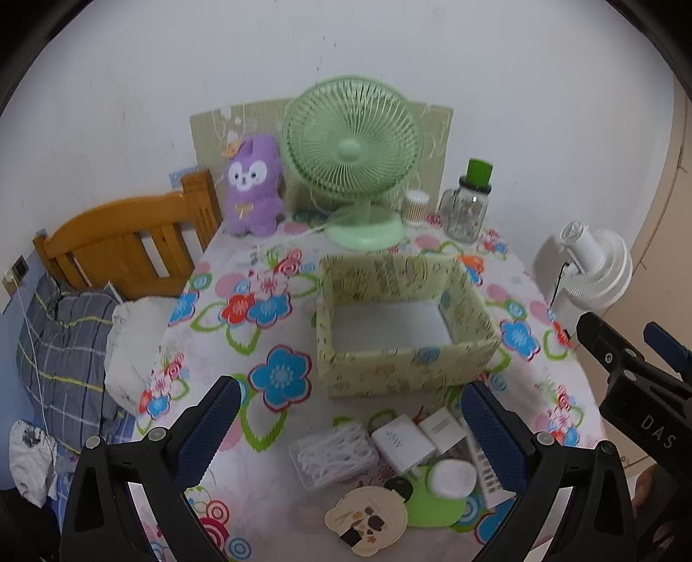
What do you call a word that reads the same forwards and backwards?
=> A palindrome
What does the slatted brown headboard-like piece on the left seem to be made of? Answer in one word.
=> Wood
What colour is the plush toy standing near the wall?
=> The plush toy is purple.
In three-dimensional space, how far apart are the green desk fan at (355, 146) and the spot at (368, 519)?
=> Close to 449 mm.
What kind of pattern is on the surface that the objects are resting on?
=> The surface has a colourful flower pattern on a pale background.
